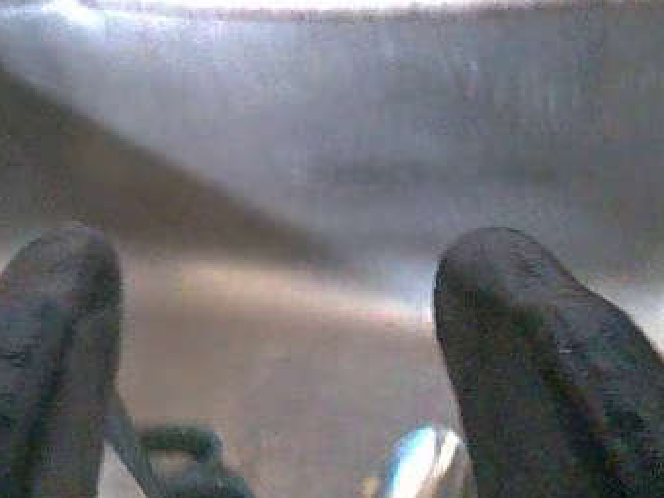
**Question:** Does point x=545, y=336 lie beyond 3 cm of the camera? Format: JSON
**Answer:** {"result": true}

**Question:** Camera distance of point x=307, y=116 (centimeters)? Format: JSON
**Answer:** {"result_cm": 26.4}

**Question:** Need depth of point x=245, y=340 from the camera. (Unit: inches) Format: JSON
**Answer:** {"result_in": 12.5}

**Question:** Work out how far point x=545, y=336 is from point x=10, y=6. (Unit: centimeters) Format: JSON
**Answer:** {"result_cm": 26.5}

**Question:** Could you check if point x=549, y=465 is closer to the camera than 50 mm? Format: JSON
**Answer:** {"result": false}

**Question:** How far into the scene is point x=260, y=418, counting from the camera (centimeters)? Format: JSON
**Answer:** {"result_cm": 29.7}

